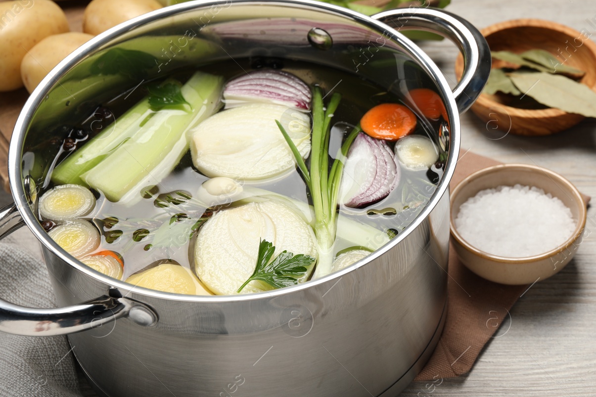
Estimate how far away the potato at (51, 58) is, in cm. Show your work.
Edges: (28, 92), (92, 35)
True span ≈ 5.2 cm
Span in the image = √((92 - 28)² + (92 - 35)²) = 86 px
Focal length ≈ 1760 px
Depth = focal length × true span / span in the image = 1760 × 5.2 / 86 = 106.4 cm
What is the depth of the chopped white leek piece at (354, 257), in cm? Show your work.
Edges: (331, 269), (372, 250)
True span ≈ 2.4 cm
Span in the image = √((372 - 331)² + (269 - 250)²) = 45 px
Depth = focal length × true span / span in the image = 1760 × 2.4 / 45 = 93.9 cm
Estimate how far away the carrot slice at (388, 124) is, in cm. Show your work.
Edges: (360, 122), (416, 122)
True span ≈ 3.2 cm
Span in the image = 416 - 360 = 56 px
Depth = focal length × true span / span in the image = 1760 × 3.2 / 56 = 100.6 cm
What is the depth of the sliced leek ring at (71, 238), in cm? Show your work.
Edges: (64, 221), (94, 250)
True span ≈ 2.2 cm
Span in the image = √((94 - 64)² + (250 - 221)²) = 42 px
Depth = focal length × true span / span in the image = 1760 × 2.2 / 42 = 92.2 cm
